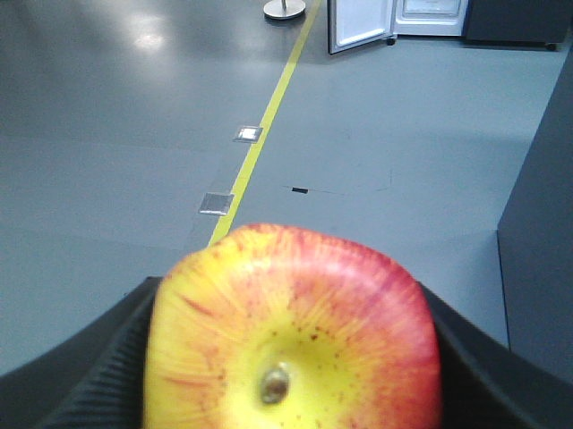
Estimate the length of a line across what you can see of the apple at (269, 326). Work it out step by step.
Real span: about 5.9 cm
Edge pixels: (150, 326), (433, 326)
Span in pixels = 433 - 150 = 283 px
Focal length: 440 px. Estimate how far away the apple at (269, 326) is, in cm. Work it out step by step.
Depth = focal length * real span / span in pixels = 440 * 5.9 / 283 = 9.2 cm
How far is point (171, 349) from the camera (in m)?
0.087
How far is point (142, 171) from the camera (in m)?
1.915
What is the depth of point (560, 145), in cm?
103.6
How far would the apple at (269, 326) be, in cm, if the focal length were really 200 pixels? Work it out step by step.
Depth = focal length * real span / span in pixels = 200 * 5.9 / 283 = 4.2 cm
